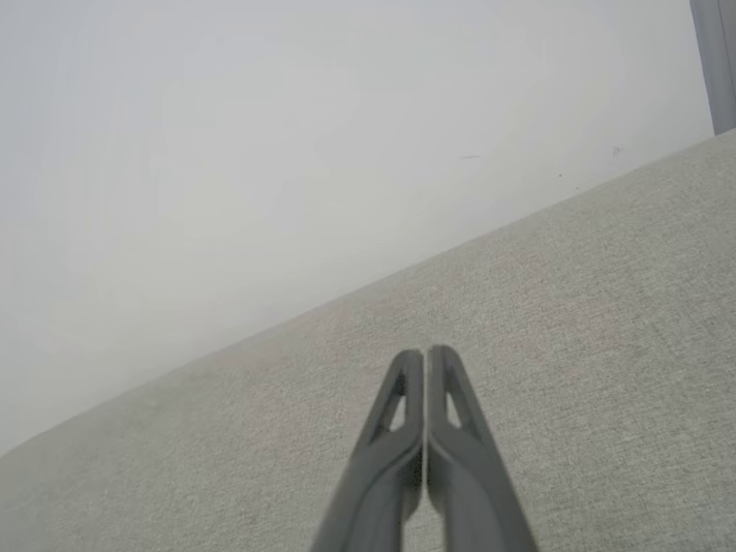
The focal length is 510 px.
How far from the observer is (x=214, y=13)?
513mm

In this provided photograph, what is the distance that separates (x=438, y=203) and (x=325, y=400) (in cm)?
33.1

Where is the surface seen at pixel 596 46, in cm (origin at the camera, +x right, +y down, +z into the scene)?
(23.9, -24.1, 50.9)

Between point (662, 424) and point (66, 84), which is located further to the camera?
point (66, 84)

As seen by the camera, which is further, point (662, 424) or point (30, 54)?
point (30, 54)

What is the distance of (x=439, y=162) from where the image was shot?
578 mm

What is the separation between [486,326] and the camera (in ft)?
1.02

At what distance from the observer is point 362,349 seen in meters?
0.36

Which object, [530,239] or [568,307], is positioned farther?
[530,239]

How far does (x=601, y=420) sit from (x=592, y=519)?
44 mm

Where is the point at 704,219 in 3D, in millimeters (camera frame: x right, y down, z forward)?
(200, -34, 284)

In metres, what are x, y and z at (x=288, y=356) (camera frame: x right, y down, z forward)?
(-0.063, 0.065, 0.419)

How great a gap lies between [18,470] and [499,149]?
2.062ft

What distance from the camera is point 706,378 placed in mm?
204

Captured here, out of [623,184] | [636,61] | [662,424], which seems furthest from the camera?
[636,61]

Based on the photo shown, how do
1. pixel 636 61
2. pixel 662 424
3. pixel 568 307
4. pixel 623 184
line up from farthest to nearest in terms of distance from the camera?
1. pixel 636 61
2. pixel 623 184
3. pixel 568 307
4. pixel 662 424

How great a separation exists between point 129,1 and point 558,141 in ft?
1.52

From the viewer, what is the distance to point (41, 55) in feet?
1.73

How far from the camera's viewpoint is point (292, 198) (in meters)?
0.60

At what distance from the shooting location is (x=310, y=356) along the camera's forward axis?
0.40 meters

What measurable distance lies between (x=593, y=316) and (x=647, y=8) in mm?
402

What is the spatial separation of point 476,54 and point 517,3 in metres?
0.06

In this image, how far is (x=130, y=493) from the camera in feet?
1.24
